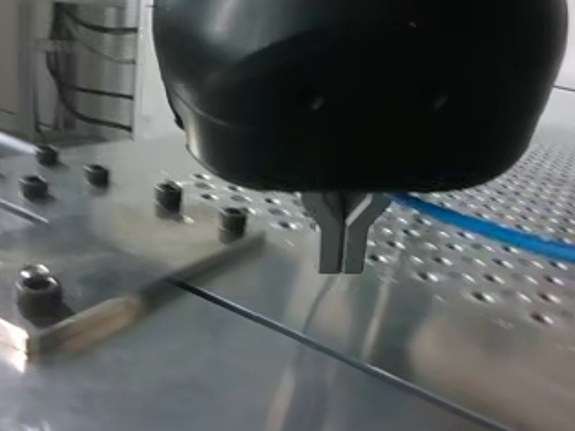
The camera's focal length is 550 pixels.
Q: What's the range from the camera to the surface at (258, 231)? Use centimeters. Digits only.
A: 20.5
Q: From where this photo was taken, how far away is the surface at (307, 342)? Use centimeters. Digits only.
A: 14.8
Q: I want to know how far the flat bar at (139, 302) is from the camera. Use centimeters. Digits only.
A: 15.0
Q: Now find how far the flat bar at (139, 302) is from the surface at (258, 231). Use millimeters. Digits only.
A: 65
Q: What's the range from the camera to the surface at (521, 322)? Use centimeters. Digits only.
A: 17.8
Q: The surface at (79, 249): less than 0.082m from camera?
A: no
